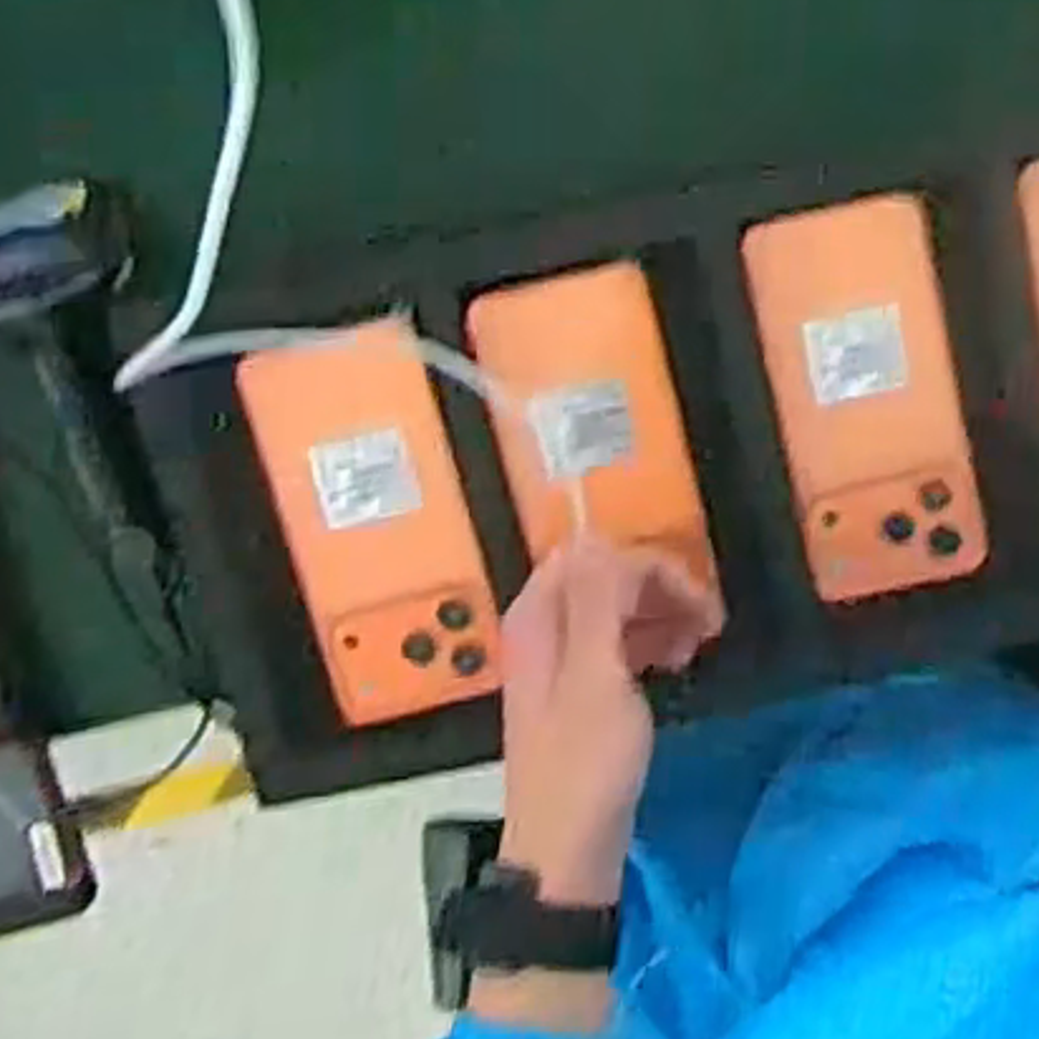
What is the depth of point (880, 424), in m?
0.63
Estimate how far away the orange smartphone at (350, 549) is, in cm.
63.8
